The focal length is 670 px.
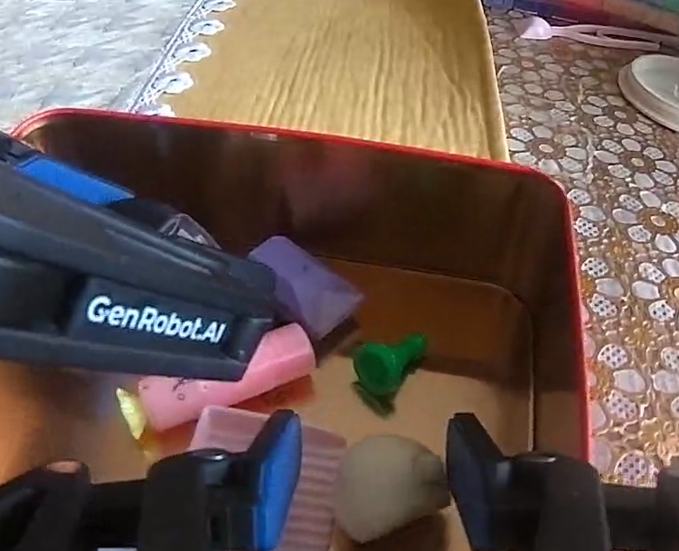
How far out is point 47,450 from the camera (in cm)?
19.0

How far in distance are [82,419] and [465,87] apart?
0.250m

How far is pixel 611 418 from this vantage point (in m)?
0.208

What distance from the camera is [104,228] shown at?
0.104 m

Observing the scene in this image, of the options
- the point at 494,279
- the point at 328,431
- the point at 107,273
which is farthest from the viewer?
the point at 494,279

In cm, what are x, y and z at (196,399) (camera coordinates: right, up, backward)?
(-4.0, -3.5, -18.5)

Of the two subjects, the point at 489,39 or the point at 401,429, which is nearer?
the point at 401,429

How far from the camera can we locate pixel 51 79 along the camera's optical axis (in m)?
0.349

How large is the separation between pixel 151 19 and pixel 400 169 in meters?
0.276

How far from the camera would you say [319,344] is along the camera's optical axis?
21.9 centimetres

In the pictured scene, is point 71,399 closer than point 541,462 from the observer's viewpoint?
No

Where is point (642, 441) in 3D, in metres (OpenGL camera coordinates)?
(0.099, -0.055, -0.202)

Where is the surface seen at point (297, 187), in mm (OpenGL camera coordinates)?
(-14, 28, -217)

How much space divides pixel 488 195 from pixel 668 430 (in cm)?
10.1

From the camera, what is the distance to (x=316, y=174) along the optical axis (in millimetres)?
211

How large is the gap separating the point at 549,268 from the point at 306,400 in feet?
0.274

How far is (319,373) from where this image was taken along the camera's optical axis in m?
0.212

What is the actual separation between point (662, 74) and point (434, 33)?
141mm

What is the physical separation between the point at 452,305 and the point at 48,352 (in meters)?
0.160

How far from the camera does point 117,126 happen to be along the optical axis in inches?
8.25

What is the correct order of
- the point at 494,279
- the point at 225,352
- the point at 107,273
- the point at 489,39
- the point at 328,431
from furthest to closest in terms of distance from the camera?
the point at 489,39
the point at 494,279
the point at 328,431
the point at 225,352
the point at 107,273

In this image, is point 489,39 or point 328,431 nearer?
point 328,431

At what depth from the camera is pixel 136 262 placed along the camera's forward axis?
3.79 inches
